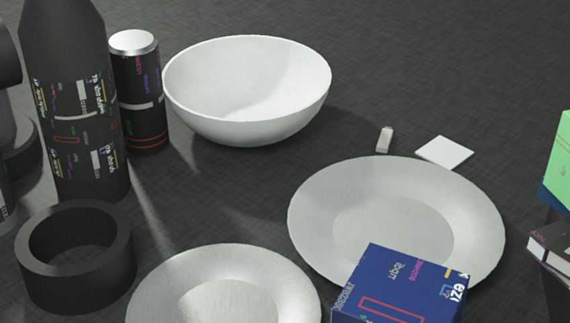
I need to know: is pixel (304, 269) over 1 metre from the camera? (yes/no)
No.
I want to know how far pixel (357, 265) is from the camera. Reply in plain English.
Roughly 0.488 metres.
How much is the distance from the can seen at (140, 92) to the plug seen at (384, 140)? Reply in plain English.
Around 0.277 metres, point to point.
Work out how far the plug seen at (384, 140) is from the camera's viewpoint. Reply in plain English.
Close to 0.810 metres.
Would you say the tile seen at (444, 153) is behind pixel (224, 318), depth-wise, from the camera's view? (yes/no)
Yes.
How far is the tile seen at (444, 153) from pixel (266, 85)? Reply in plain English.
Estimated: 0.236 metres.
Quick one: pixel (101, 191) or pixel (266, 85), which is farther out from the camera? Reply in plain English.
It would be pixel (266, 85).
